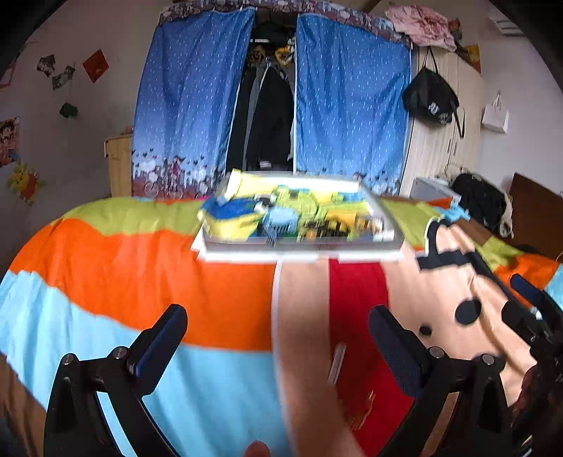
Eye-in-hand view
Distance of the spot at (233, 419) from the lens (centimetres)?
18.6
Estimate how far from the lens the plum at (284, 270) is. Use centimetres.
not in this picture
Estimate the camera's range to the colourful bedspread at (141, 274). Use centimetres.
30.9
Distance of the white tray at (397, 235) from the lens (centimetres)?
35.9
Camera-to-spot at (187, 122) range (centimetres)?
97.0
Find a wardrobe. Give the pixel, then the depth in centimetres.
(443, 148), 101.5 cm
